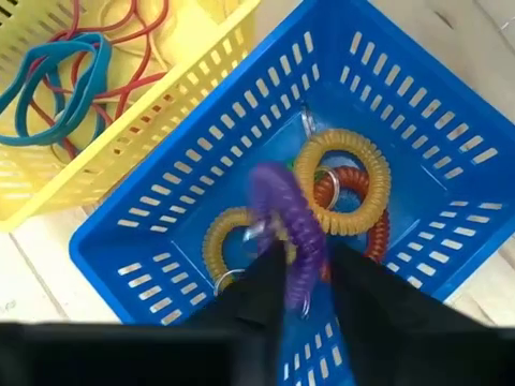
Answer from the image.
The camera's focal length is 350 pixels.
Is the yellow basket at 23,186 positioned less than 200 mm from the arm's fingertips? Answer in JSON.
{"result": true}
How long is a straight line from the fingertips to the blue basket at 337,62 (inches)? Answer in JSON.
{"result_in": 3.9}
